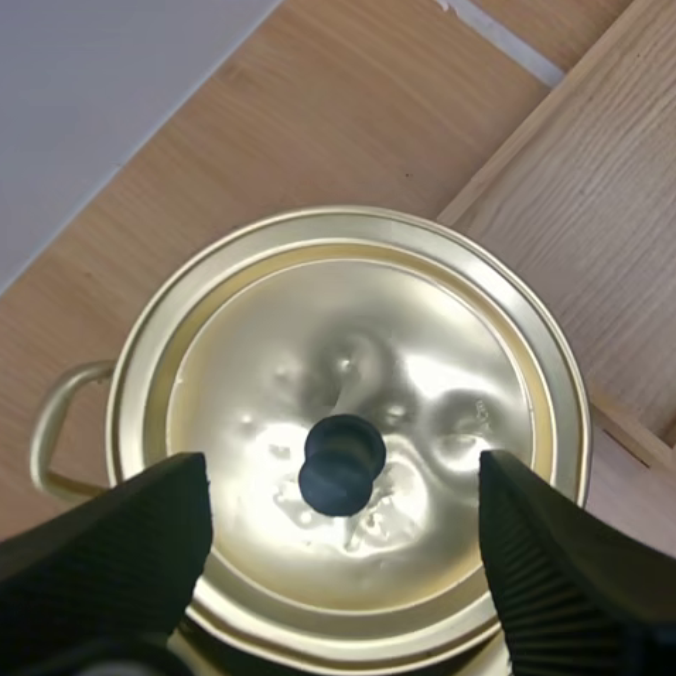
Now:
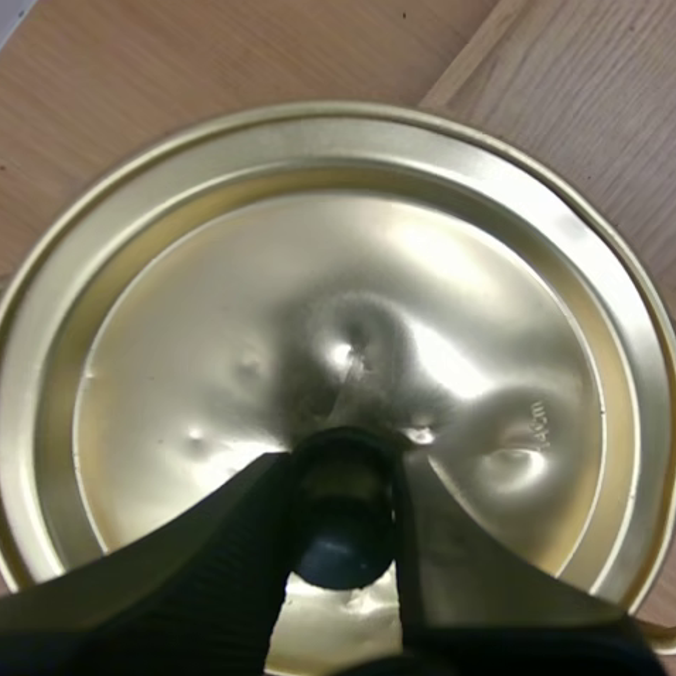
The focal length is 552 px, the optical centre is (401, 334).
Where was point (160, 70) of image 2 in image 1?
[217, 207]
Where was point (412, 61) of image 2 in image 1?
[411, 209]
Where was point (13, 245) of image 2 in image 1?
[87, 334]
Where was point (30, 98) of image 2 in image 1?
[117, 224]
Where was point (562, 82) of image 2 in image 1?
[527, 230]
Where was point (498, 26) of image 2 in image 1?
[476, 190]
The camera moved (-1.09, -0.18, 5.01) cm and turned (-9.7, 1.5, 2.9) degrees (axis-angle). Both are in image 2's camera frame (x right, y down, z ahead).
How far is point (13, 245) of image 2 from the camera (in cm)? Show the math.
Same point in image 1: (87, 334)
Lens distortion: small
With the camera's turn undone = (87, 334) rotated by (9.7, -1.5, -2.9) degrees = (62, 256)
Disparity in x = 62 − 13 = 49 px
Pixels from centre = 62 − 401 = -339 px
Depth = (focal length × move right − pixels from centre × move ahead) / disparity = (552 × (-1.09) − (-339) × 5.01) / 49 = (-601.68 − (-1698.39)) / 49 = 1096.71 / 49 = 22.4 cm
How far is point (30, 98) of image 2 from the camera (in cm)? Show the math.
Same point in image 1: (117, 224)
Lens distortion: small
With the camera's turn undone = (117, 224) rotated by (9.7, -1.5, -2.9) degrees = (76, 136)
Disparity in x = 76 − 30 = 46 px
Pixels from centre = 76 − 401 = -325 px
Depth = (focal length × move right − pixels from centre × move ahead) / disparity = (552 × (-1.09) − (-325) × 5.01) / 46 = (-601.68 − (-1628.25)) / 46 = 1026.57 / 46 = 22.3 cm
